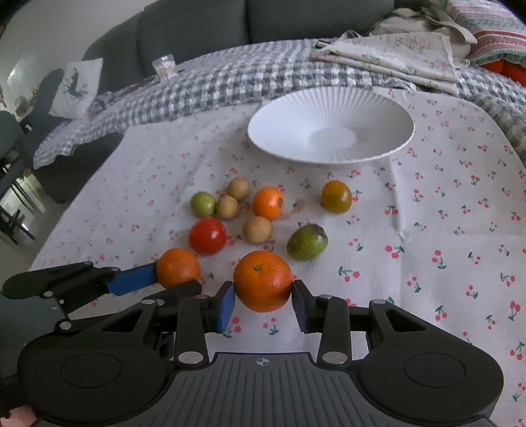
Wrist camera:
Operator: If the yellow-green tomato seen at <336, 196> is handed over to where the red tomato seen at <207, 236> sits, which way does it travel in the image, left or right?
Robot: Left.
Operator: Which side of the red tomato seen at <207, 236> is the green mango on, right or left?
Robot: Right.
